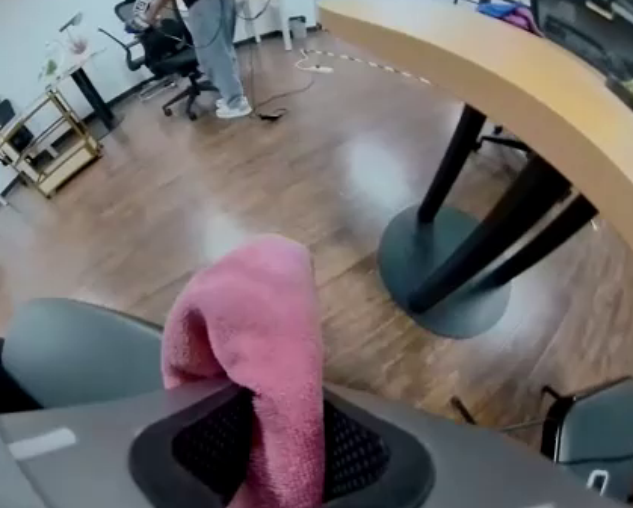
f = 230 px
> For this image, determine the depth of the surface at (384, 312). Use metres.
0.743 m
> For this image, determine the depth of the surface at (331, 254). Use metres.
0.856 m
> For this image, determine the depth of the surface at (478, 292). Use metres.
0.751 m
> For this image, determine the depth of the surface at (212, 121). Use metres.
1.392 m
